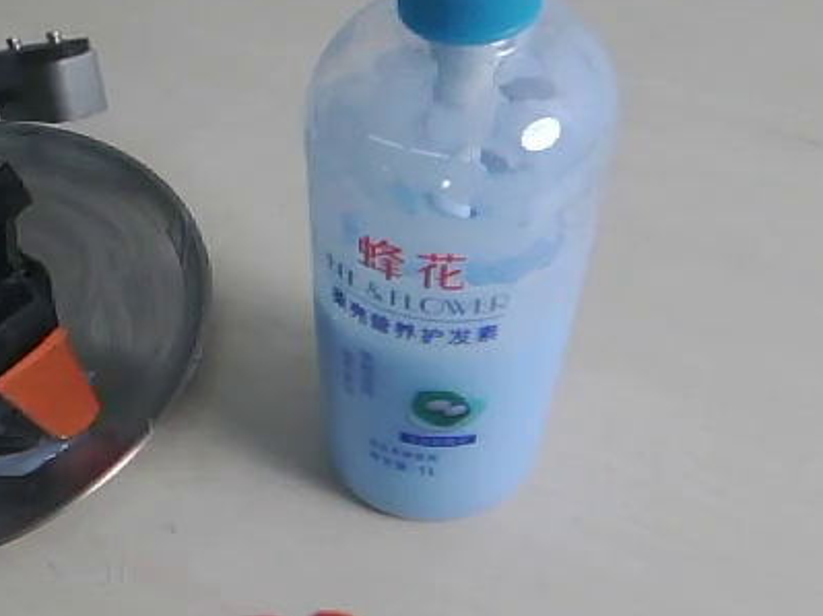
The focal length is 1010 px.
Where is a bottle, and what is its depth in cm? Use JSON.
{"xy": [463, 99], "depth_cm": 26.3}
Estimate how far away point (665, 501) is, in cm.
40.1
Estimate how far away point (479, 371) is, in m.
0.321
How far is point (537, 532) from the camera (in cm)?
39.8
